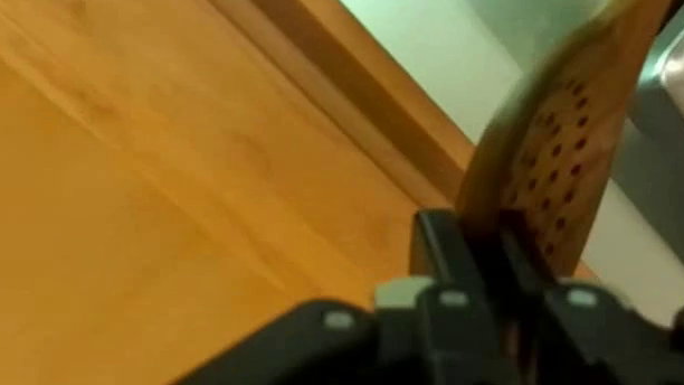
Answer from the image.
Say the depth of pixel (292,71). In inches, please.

9.3 inches

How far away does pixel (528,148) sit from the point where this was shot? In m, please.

0.162 meters

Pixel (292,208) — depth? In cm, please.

24.3 centimeters

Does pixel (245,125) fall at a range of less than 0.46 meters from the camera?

yes

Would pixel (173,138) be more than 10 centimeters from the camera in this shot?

yes

